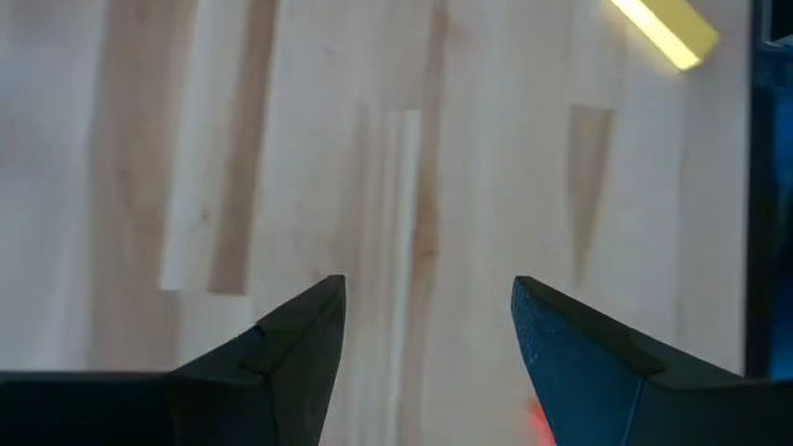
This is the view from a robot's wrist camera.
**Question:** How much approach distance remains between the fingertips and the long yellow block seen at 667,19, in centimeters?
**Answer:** 18.9 cm

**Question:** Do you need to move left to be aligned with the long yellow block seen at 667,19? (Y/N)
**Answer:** N

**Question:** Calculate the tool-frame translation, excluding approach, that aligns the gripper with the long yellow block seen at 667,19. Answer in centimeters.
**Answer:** 16.1 cm to the right / 9.4 cm up

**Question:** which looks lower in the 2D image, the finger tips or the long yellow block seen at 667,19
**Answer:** the finger tips

